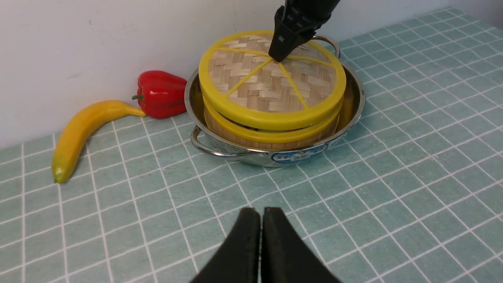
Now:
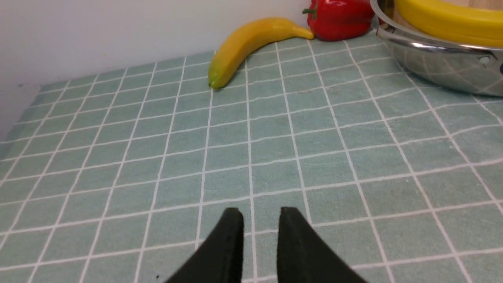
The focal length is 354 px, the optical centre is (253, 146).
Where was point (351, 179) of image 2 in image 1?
[188, 255]
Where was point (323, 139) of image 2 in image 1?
[164, 221]
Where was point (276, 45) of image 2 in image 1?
[113, 124]
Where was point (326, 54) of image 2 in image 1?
[158, 133]
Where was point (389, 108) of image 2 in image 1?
[210, 184]
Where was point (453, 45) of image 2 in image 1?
[241, 149]
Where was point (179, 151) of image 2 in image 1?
[38, 257]
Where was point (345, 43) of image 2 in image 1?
[172, 121]
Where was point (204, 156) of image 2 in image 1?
[64, 258]
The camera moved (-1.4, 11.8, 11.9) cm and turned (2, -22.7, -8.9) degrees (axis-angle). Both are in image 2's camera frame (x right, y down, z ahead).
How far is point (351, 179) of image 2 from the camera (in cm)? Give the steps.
Match in image 1: (188, 255)
Lens distortion: small
Corrected for the turn = (188, 255) rotated by (-2, 22.7, 8.9) degrees = (312, 268)
Parallax in y = 268 - 179 = 89 px
Pixels from centre = 268 - 146 = 122 px
Depth = (focal length · move down - pixels from centre · move ahead) / parallax = (354 · 11.8 - 122 · 11.9) / 89 = (4177.2 - 1451.8) / 89 = 2725.4 / 89 = 30.6 cm
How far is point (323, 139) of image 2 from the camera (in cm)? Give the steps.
Match in image 1: (164, 221)
Lens distortion: small
Corrected for the turn = (164, 221) rotated by (-2, 22.7, 8.9) degrees = (294, 228)
Parallax in y = 228 - 139 = 89 px
Pixels from centre = 228 - 146 = 82 px
Depth = (focal length · move down - pixels from centre · move ahead) / parallax = (354 · 11.8 - 82 · 11.9) / 89 = (4177.2 - 975.8) / 89 = 3201.4 / 89 = 36.0 cm
